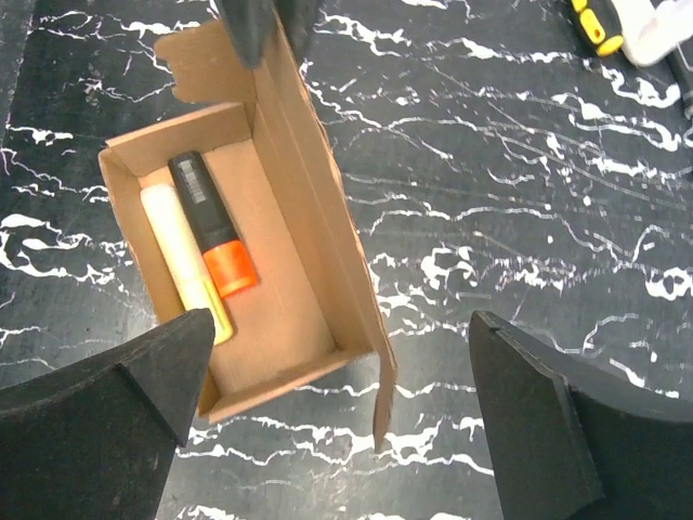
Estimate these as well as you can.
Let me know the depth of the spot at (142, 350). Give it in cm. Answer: approximately 10.6 cm
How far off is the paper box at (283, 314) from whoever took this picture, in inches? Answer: approximately 13.3 in
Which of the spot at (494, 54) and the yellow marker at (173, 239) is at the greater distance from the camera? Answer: the spot at (494, 54)
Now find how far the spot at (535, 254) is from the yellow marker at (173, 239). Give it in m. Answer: approximately 0.271 m
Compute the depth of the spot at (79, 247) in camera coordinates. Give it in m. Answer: approximately 0.331 m
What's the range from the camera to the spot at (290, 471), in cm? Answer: approximately 32.2 cm
